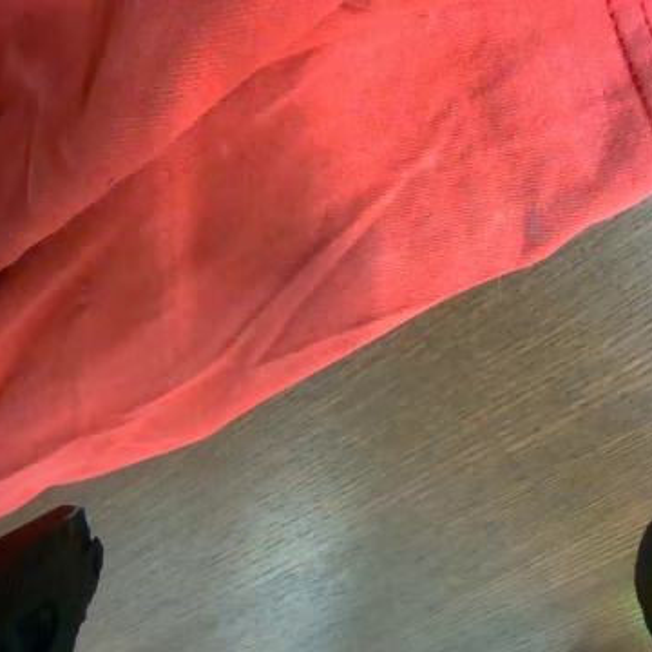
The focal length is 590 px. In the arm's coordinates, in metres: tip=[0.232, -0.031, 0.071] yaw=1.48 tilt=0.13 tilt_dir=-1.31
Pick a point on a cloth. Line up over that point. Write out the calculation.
Cloth: pixel (140, 198)
Going straight down, the gripper lands at: (400, 323)
Offset right in the image ≈ -0.064 m
Offset up in the image ≈ 0.037 m
Image right, in the arm's axes = (cos(yaw), sin(yaw)) = (cos(1.48), sin(1.48)) = (0.091, 0.996)
Image up, in the arm's axes = (-sin(yaw), cos(yaw)) = (-0.996, 0.091)
Move = offset right × image right + offset up × image up = -0.064 × (0.091, 0.996) + 0.037 × (-0.996, 0.091) = (-0.043, -0.060) m
Goal = tip + move = (0.232, -0.031) + (-0.043, -0.060) = (0.189, -0.091) m
Length of the move = √((-0.043)² + (-0.060)²) = 0.074 m
Lined up before the move (within 0.02 m)? 0.074 ≥ 0.02, so no
